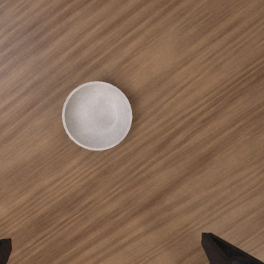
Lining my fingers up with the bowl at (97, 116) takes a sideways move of 0.9 cm to the left.
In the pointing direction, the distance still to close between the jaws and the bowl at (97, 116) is 27.7 cm.
